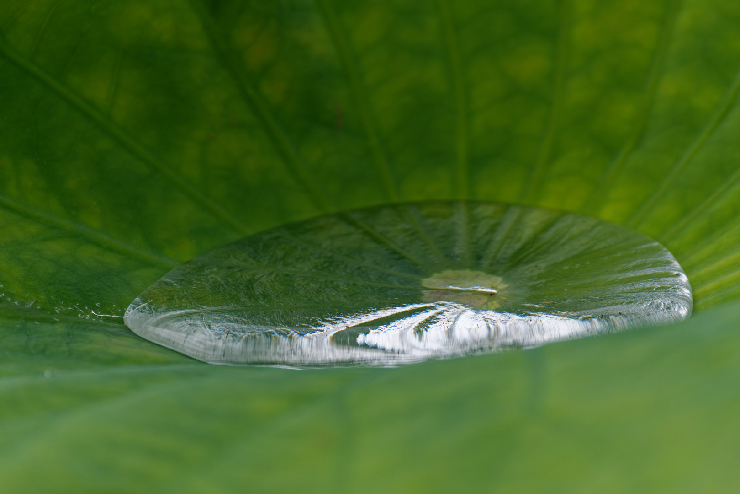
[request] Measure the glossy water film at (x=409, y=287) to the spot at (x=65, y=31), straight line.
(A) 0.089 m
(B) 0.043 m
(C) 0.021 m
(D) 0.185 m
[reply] A
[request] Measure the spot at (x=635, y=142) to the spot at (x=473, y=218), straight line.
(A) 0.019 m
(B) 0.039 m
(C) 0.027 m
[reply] B
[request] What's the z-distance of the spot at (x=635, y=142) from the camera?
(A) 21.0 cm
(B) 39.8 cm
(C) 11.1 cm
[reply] A
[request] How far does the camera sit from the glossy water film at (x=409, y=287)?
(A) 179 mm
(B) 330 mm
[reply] A
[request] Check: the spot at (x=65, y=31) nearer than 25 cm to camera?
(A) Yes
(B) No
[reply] A
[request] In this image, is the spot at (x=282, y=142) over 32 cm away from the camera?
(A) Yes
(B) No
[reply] B
